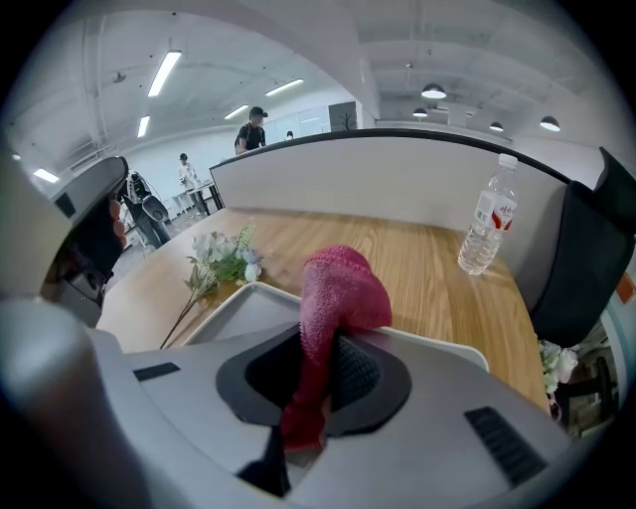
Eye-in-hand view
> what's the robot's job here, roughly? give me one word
tidying
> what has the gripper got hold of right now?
a reddish-pink cloth
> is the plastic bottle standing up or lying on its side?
the bottle is standing upright on the table.
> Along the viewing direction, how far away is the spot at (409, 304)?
About 21.5 centimeters
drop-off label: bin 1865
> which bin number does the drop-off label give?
bin 1865
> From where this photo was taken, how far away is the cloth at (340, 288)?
About 9.7 centimeters
